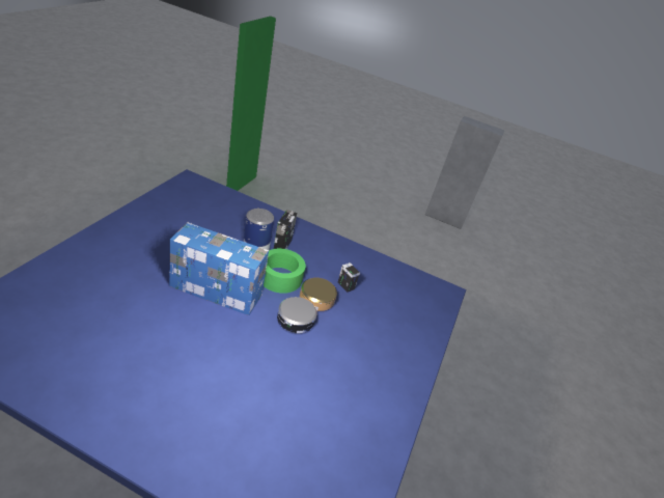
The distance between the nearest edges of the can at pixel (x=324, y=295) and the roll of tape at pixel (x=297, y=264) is 12 millimeters.
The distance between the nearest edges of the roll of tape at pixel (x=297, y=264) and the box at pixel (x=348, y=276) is 89 millimeters.
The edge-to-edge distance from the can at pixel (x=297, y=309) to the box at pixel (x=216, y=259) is 55 millimeters.
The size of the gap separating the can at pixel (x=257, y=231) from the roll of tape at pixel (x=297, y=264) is 16 millimeters.
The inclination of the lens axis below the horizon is 37 deg.
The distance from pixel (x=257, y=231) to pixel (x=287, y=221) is 97 millimeters.
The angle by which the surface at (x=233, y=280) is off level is 90 deg.
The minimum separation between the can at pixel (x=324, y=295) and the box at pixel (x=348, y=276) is 41 millimeters.
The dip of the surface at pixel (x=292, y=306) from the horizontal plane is 0 deg.
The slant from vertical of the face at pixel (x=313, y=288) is 90 deg.
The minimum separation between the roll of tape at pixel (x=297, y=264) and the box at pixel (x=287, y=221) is 38 millimeters.
